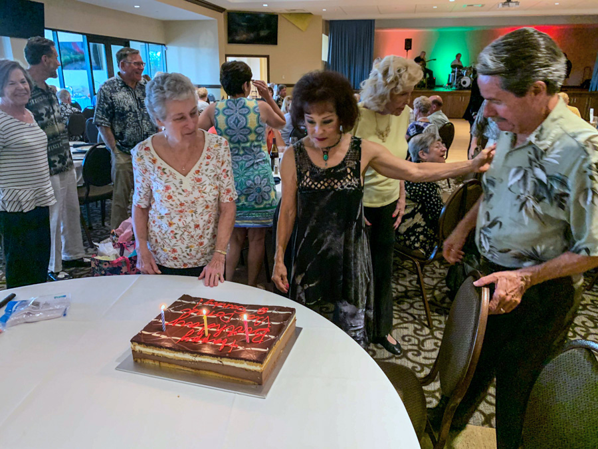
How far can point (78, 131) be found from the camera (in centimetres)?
614

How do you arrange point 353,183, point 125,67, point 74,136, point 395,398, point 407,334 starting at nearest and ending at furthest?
1. point 395,398
2. point 353,183
3. point 407,334
4. point 125,67
5. point 74,136

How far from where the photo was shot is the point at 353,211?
1.77 metres

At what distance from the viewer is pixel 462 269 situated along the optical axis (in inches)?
104

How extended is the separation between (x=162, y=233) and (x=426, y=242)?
176cm

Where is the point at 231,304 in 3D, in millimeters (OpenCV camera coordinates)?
(-218, 260, 1323)

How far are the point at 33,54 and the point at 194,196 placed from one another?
2417mm

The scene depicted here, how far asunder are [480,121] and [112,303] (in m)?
2.50

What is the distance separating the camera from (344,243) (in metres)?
1.82

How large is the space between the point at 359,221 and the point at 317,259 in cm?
25

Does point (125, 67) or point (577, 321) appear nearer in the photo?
point (577, 321)

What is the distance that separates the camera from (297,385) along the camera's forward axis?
3.47ft

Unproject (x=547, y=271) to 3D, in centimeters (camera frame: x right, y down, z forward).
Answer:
(77, 15, 128)

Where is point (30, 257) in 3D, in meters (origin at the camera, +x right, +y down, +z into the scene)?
(-1.70, 0.21, 2.59)

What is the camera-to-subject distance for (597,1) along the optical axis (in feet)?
35.1

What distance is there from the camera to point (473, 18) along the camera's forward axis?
46.6ft

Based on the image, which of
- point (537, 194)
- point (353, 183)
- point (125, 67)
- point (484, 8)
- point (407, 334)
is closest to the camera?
point (537, 194)

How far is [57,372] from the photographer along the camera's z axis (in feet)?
3.61

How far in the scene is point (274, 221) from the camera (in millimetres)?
2408

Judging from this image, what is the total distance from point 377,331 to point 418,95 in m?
12.9

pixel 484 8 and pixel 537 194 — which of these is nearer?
pixel 537 194

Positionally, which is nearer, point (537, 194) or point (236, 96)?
point (537, 194)

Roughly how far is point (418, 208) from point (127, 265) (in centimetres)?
185
